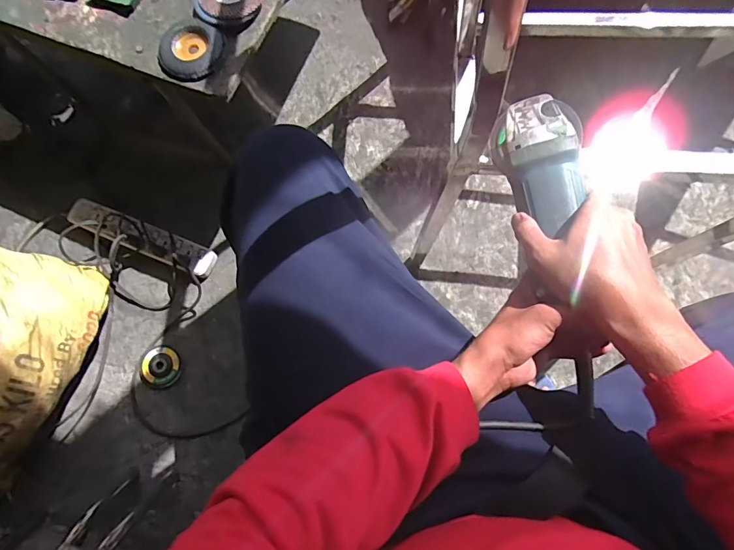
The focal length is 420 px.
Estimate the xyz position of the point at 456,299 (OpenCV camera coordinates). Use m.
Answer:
(0.195, 0.053, 0.926)

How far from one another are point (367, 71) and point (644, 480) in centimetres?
100.7

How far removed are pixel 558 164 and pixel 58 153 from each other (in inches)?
45.10

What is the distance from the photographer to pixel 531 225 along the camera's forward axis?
14.81 inches

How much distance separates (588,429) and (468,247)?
612 millimetres

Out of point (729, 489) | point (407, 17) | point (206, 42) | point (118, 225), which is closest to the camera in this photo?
point (729, 489)

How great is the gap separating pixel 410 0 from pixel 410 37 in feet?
0.307

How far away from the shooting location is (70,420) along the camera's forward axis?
0.865 m

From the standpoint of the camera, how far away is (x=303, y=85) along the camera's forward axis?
105.1cm

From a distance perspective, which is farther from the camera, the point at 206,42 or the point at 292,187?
the point at 206,42

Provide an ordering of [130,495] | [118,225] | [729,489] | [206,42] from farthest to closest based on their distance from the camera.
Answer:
[118,225] > [130,495] > [206,42] > [729,489]

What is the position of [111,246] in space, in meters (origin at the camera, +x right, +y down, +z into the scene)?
(-0.538, -0.061, 0.897)

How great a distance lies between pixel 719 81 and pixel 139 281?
4.569ft

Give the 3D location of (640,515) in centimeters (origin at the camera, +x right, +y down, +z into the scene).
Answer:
(21.7, 19.1, 33.7)

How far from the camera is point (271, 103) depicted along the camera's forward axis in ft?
3.424

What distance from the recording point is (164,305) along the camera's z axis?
925mm

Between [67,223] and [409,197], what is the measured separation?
0.773 meters

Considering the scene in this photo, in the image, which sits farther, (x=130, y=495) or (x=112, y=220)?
(x=112, y=220)

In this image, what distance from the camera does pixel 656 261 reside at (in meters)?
0.957

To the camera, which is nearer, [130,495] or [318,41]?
[130,495]

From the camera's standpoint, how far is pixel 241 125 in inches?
38.80

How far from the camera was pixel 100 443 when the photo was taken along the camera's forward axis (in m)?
0.877

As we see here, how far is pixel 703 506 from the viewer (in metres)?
0.289
